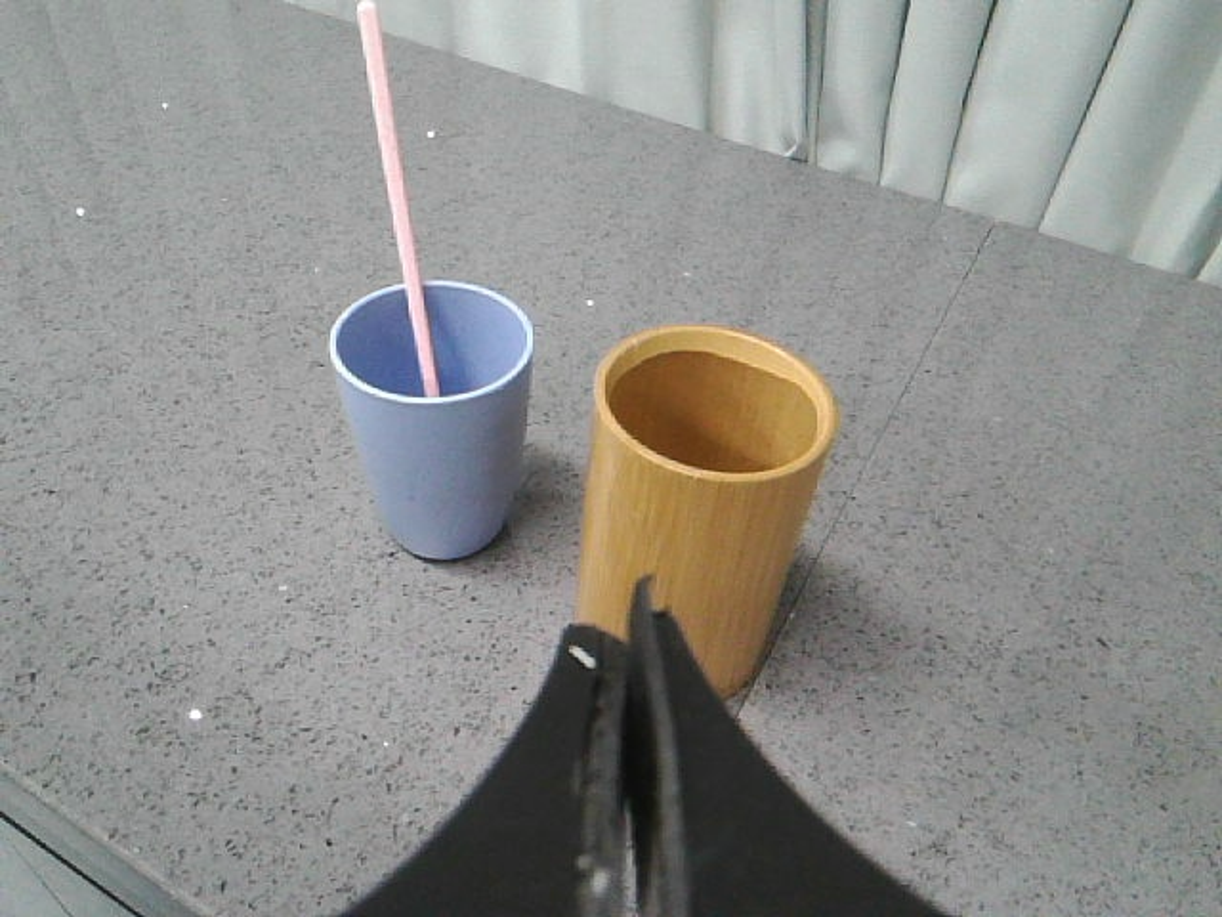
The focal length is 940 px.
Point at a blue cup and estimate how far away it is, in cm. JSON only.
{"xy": [440, 457], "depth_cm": 36.0}
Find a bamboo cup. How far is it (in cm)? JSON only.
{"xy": [715, 425], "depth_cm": 36.7}
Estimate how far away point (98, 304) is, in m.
0.542
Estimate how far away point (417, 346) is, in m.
0.407
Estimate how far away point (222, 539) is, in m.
0.421
